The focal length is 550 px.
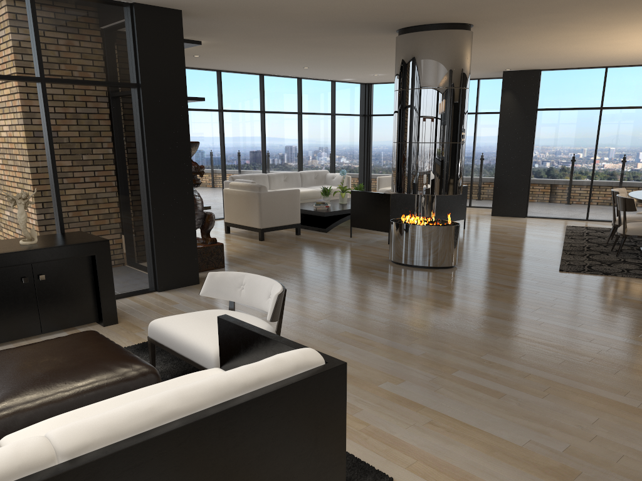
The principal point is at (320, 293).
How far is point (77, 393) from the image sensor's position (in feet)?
8.37

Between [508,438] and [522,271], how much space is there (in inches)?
159

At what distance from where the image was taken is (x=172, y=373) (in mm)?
3740

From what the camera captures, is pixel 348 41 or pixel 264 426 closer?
pixel 264 426

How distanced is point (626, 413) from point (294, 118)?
9.76 m

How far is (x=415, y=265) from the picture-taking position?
6.78m

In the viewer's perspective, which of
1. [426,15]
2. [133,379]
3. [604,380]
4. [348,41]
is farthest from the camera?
[348,41]

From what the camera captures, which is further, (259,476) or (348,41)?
(348,41)

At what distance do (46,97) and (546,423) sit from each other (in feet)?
15.2

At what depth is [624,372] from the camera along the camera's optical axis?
12.4ft

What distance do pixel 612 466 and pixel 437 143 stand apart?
4434 mm

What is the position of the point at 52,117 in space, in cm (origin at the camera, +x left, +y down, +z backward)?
(234, -154, -484)

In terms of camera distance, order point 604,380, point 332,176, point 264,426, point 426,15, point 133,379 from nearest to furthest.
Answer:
1. point 264,426
2. point 133,379
3. point 604,380
4. point 426,15
5. point 332,176

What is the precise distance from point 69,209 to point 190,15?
2307 millimetres

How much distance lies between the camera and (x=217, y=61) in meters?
8.95

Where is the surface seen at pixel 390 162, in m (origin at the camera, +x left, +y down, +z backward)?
(-1.65, -3.10, -13.10)

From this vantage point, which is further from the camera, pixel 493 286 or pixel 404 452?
pixel 493 286

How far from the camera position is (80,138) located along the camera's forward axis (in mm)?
5032

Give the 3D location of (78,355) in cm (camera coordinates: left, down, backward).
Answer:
(124, 32, -284)

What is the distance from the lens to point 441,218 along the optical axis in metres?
6.72

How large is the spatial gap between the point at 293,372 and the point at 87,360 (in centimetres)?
136

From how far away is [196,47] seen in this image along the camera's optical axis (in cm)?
756

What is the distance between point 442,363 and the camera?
394 cm
